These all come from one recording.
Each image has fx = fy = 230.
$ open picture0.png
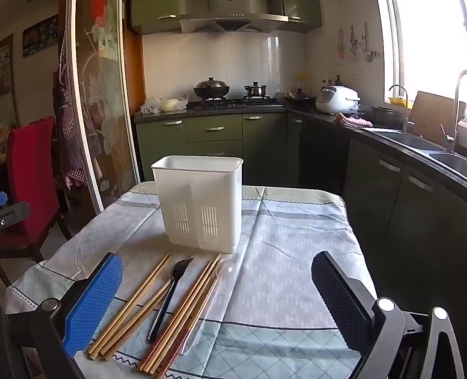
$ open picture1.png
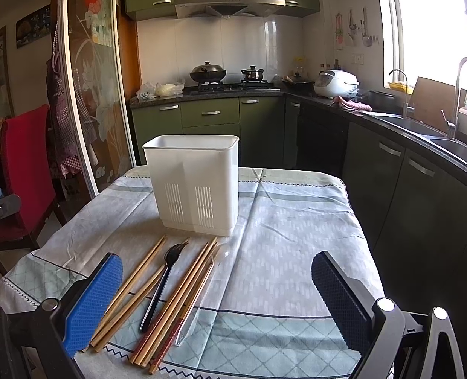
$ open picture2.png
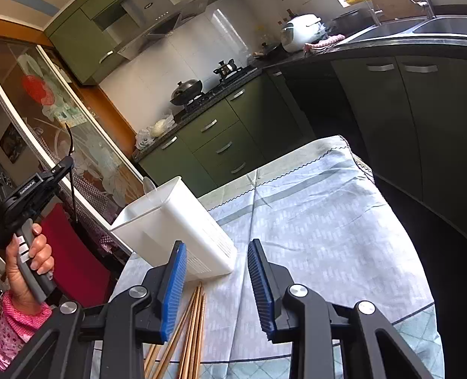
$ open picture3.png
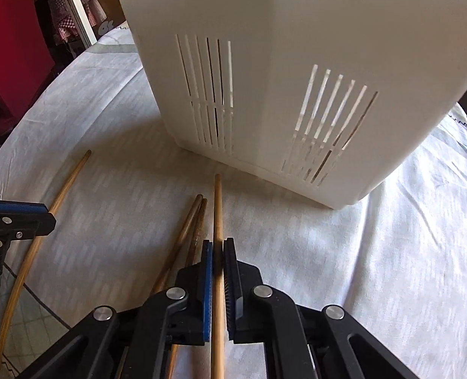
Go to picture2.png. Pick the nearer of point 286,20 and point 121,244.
Point 121,244
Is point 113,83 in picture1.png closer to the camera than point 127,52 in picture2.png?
Yes
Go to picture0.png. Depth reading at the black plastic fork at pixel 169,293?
0.314 metres
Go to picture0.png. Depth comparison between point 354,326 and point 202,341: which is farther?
Point 202,341
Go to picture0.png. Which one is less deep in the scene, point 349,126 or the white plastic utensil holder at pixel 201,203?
The white plastic utensil holder at pixel 201,203
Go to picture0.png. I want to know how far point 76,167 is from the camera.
1.136 metres
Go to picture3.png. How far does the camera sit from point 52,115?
0.191 metres
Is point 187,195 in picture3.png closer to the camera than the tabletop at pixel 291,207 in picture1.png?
Yes
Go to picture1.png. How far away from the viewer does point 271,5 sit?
1.497 metres
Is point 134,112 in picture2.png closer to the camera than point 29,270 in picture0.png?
No
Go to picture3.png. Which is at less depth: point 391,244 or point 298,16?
Point 298,16
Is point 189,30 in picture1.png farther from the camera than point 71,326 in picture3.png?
Yes
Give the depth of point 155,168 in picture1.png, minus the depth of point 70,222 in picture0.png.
-1.403 metres
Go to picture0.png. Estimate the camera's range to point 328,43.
1.754 metres
